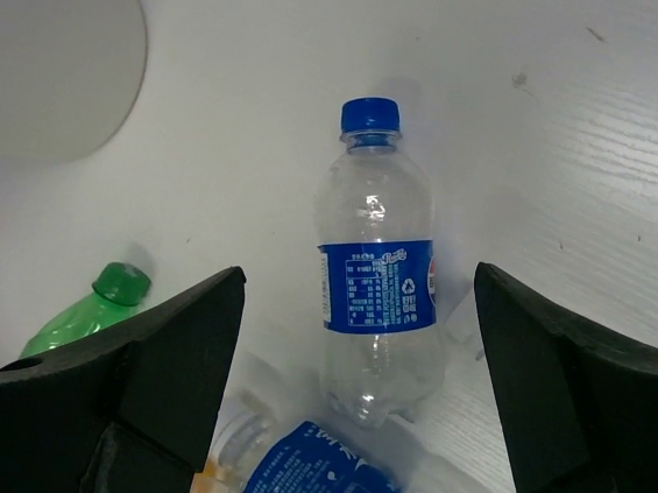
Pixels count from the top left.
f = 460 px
> Someone told to hand over the right one of the blue-capped bottle at x=384, y=356 and the green bottle at x=120, y=288, as seen in this photo, gives the blue-capped bottle at x=384, y=356. Was that wrong?
no
> Is it wrong to say the blue-capped bottle at x=384, y=356 isn't to the right of the green bottle at x=120, y=288?
yes
> If depth keying removed only the more distant of the green bottle at x=120, y=288 and the blue-capped bottle at x=384, y=356, would the blue-capped bottle at x=384, y=356 disappear from the picture?
no
> If pixels are streamed from the bottom row upward, does the blue cap at x=368, y=113 arrive after the blue-capped bottle at x=384, y=356?
yes
